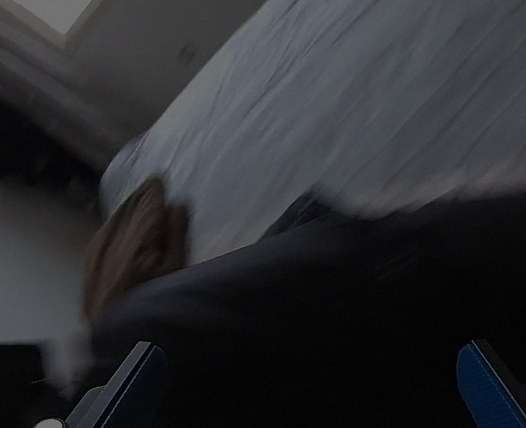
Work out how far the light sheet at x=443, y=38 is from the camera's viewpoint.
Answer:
52.5 cm.
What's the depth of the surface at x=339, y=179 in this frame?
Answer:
53.7 cm.
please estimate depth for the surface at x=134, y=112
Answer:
203.3 cm.
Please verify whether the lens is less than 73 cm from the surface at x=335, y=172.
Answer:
Yes.
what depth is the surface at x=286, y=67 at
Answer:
81.3 cm.
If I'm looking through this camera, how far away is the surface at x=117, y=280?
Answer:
69.0 cm.
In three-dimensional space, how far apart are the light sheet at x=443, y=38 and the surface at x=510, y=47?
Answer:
12.1 cm.
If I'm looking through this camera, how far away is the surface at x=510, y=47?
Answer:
42.6 cm.
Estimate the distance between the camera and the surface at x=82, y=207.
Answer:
194.4 cm.
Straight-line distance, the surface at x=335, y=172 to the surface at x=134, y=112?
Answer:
175.6 cm.
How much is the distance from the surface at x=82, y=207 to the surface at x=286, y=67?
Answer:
153.2 cm.
